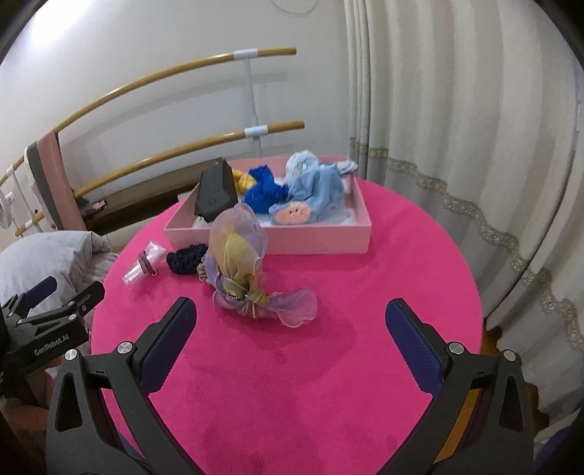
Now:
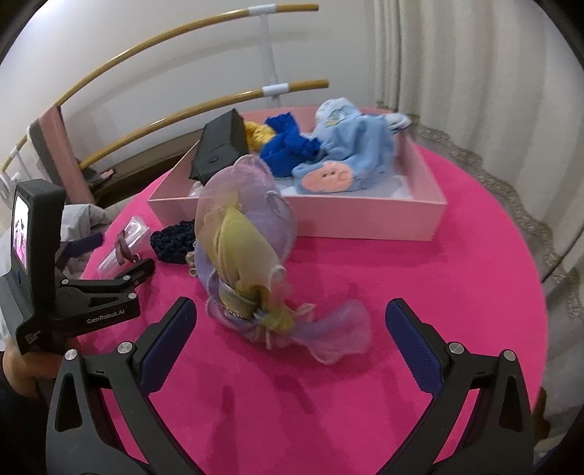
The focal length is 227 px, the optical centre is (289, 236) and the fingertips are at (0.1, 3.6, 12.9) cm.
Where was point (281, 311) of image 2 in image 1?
[261, 291]
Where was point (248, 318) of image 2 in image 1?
[241, 298]
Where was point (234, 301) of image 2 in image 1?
[233, 287]
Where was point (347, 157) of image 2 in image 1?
[307, 198]
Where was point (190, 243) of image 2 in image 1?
[199, 259]
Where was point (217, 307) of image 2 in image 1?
[221, 295]
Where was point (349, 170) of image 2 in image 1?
[307, 207]
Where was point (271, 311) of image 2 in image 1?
[255, 291]
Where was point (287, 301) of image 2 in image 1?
[264, 288]
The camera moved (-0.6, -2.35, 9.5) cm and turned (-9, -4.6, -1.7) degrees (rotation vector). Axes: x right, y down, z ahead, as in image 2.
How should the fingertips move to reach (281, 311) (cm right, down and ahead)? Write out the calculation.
In image 1: (261, 291)
Lens distortion: small
Without the rotation = (261, 291) rotated by (9, 4.6, 1.7) degrees = (279, 254)
Shift in y = 254 − 311 = -57 px
Pixels from centre = 254 − 236 = 18 px
Depth = (focal length × move down − pixels from centre × move ahead) / shift = (227 × (-2.35) − 18 × 9.5) / (-57) = (-533.45 − 171) / (-57) = -704.45 / (-57) = 12.4 cm
Right of the camera ≈ -0.5 cm
Down from the camera ≈ 4.3 cm
From the fingertips = (right, down, depth) − fingertips = (-0.5, 4.3, 12.4) − (0.1, 3.6, 12.9) = (-0.6, 0.7, -0.5) cm
Between the fingers? yes
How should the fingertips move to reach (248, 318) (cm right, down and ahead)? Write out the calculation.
In image 1: (241, 298)
Lens distortion: small
Without the rotation = (241, 298) rotated by (9, 4.6, 1.7) degrees = (260, 259)
Shift in y = 259 − 318 = -59 px
Pixels from centre = 259 − 236 = 23 px
Depth = (focal length × move down − pixels from centre × move ahead) / shift = (227 × (-2.35) − 23 × 9.5) / (-59) = (-533.45 − 218.5) / (-59) = -751.95 / (-59) = 12.7 cm
Right of the camera ≈ -2.4 cm
Down from the camera ≈ 4.8 cm
From the fingertips = (right, down, depth) − fingertips = (-2.4, 4.8, 12.7) − (0.1, 3.6, 12.9) = (-2.5, 1.2, -0.2) cm
Between the fingers? maybe
